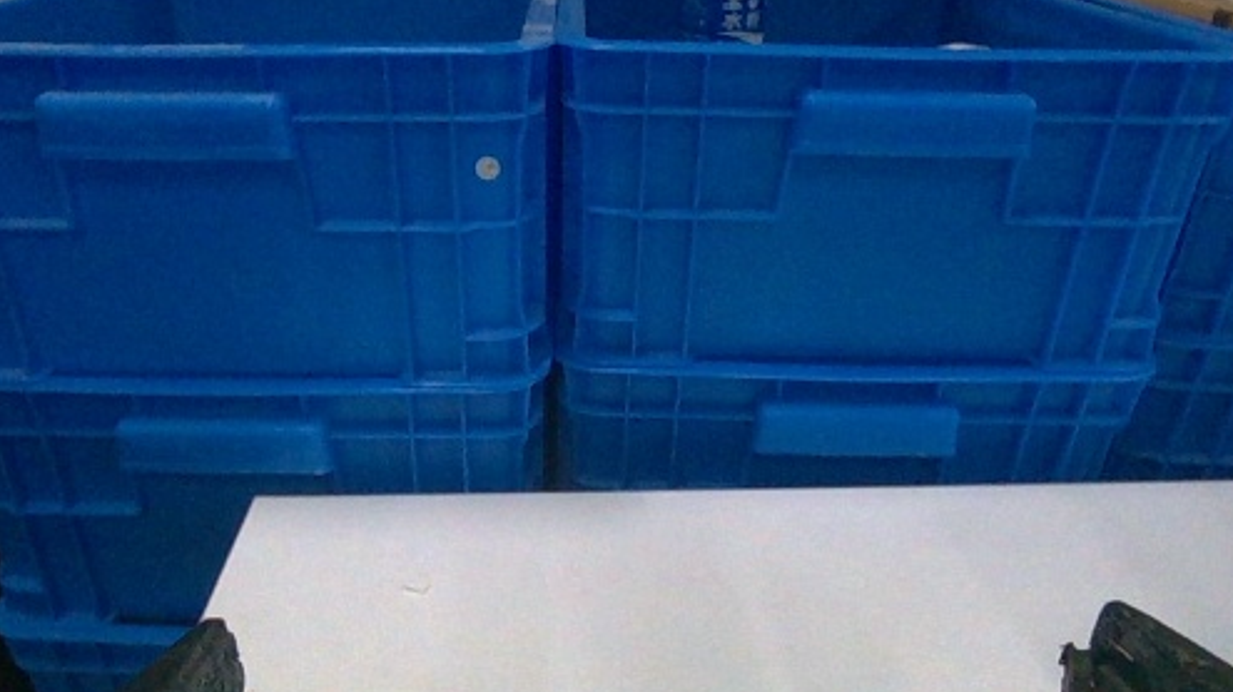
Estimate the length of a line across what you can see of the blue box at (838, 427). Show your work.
Real span ≈ 30.1 cm
Opposite edges: (559, 425), (1119, 430)
Apparent span = sqrt((1119 - 559)^2 + (430 - 425)^2) = 560 px
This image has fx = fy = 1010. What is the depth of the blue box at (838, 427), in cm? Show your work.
Distance from the camera = focal length * real span / apparent span = 1010 * 30.1 / 560 = 54.3 cm
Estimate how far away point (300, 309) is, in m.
0.468
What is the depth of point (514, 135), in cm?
43.1
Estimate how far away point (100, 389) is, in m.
0.480
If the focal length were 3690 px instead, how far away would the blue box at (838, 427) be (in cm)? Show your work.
Distance from the camera = focal length * real span / apparent span = 3690 * 30.1 / 560 = 198.3 cm
